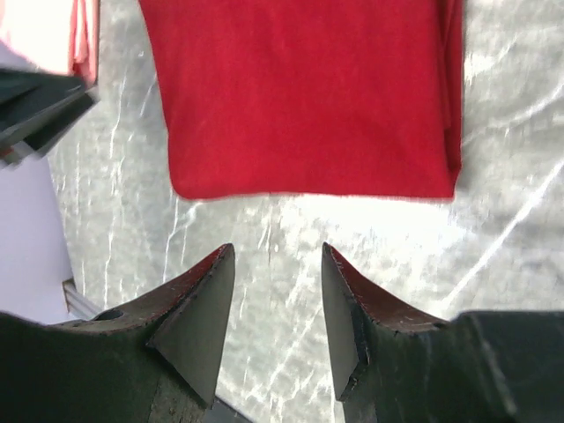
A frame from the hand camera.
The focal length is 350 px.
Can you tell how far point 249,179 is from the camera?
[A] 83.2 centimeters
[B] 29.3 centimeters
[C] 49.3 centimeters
[B]

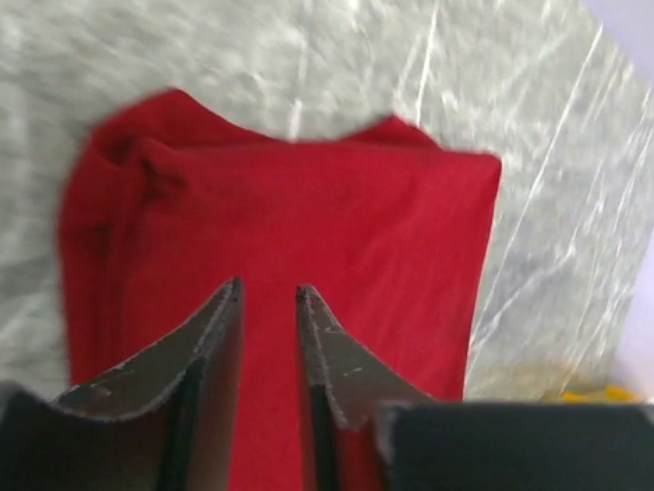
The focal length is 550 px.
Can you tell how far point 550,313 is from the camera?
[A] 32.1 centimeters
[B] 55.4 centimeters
[B]

